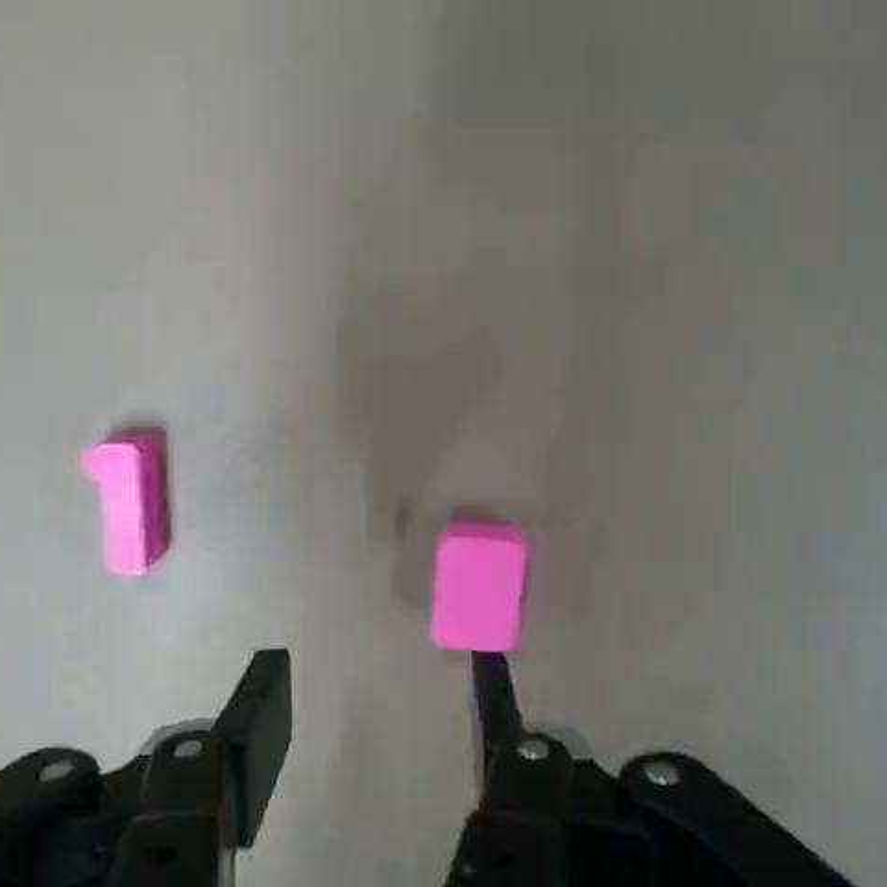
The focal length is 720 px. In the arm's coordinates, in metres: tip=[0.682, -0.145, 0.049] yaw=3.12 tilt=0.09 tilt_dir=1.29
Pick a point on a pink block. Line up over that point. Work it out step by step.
Pink block: at (481, 586)
Going straight down, the gripper lands at: (398, 593)
Error right in the image ≈ 0.023 m
Error up in the image ≈ 0.006 m
Image right, in the arm's axes = (cos(yaw), sin(yaw)) = (cos(3.12), sin(3.12)) = (-1.000, 0.022)
Image up, in the arm's axes = (-sin(yaw), cos(yaw)) = (-0.022, -1.000)
Move = error right × image right + error up × image up = 0.023 × (-1.000, 0.022) + 0.006 × (-0.022, -1.000) = (-0.023, -0.005) m
New position = tip + move = (0.682, -0.145) + (-0.023, -0.005) = (0.659, -0.150) m
Length of the move = √((-0.023)² + (-0.005)²) = 0.024 m
Lined up before moving (within 0.02 m)? 0.024 ≥ 0.02, so no
